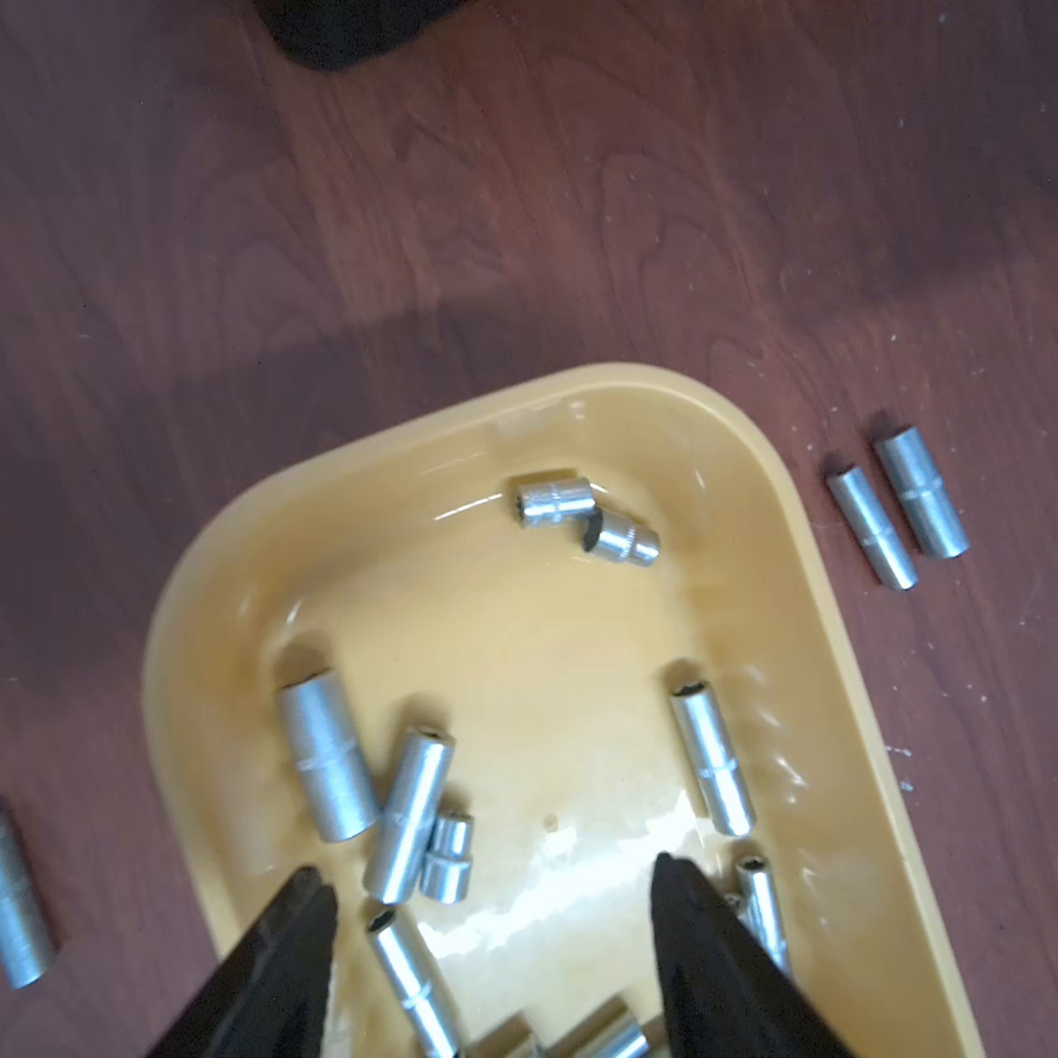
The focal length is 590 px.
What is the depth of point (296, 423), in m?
0.201
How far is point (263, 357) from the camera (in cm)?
20.0
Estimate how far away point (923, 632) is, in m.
0.230
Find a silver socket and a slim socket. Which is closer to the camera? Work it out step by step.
Silver socket: pixel (321, 733), depth ~ 18.0 cm
Slim socket: pixel (709, 747), depth ~ 20.6 cm
Compare the depths: 18.0 < 20.6
Answer: silver socket
